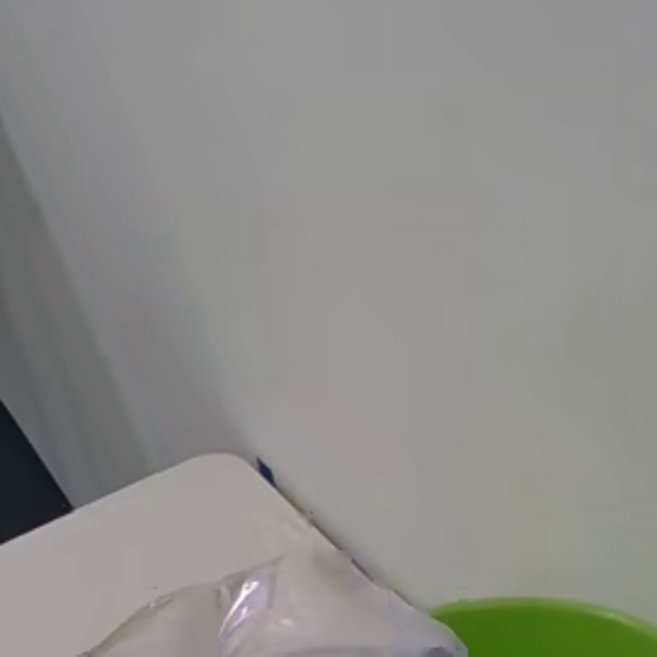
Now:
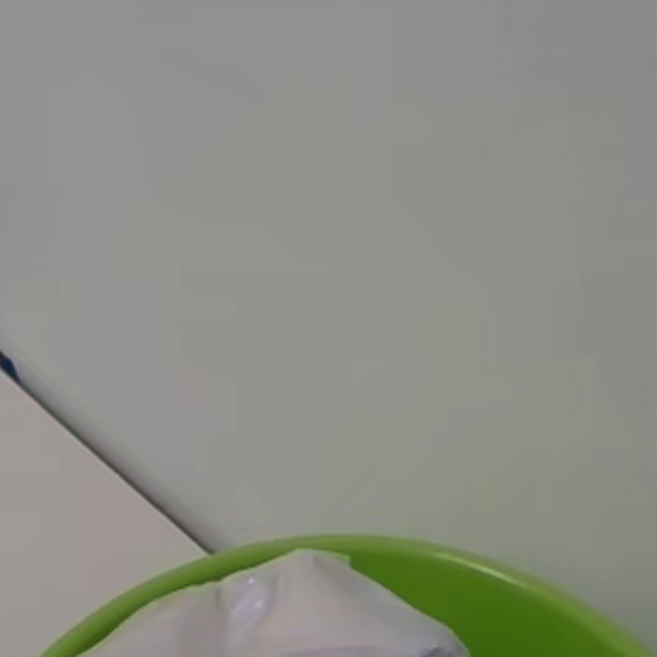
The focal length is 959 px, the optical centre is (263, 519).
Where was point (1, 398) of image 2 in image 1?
[263, 499]
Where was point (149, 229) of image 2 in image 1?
[400, 371]
